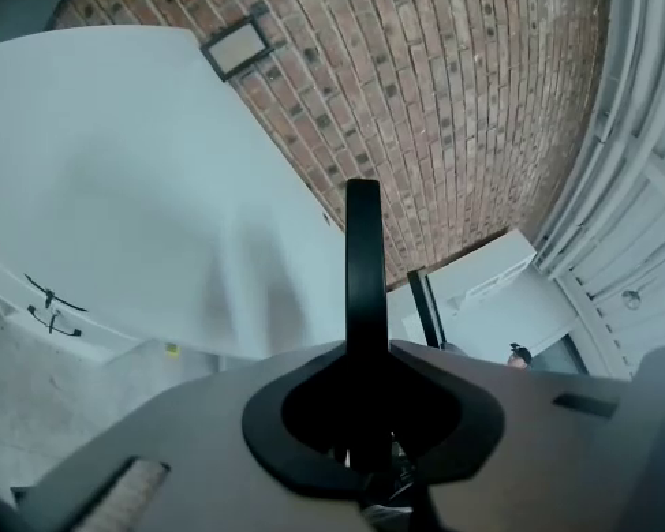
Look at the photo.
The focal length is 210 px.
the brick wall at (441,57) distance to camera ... 0.392m
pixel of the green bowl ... green bowl not found
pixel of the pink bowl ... not in the image
